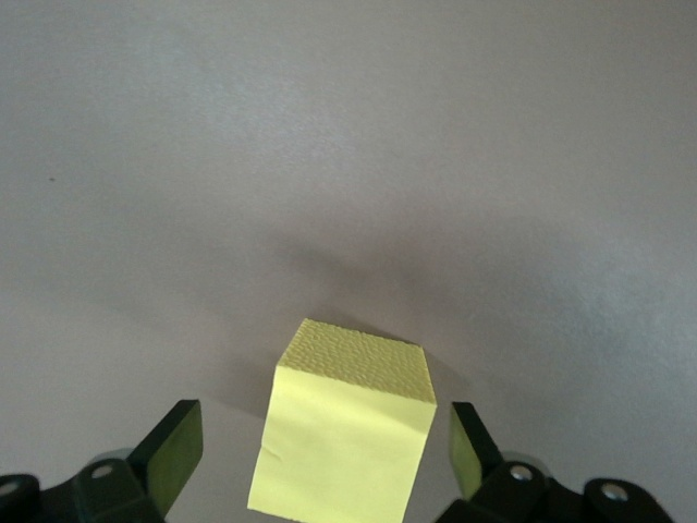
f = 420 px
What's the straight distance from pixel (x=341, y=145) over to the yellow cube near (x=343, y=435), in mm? Approximately 126 mm.
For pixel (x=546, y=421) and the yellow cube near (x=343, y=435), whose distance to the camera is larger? Pixel (x=546, y=421).
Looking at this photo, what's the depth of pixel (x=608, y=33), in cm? Approximately 18.2 cm.
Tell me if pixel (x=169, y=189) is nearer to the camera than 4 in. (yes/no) No.
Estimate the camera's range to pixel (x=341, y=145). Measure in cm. Approximately 19.7 cm.
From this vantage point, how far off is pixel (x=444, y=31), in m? Approximately 0.186 m.
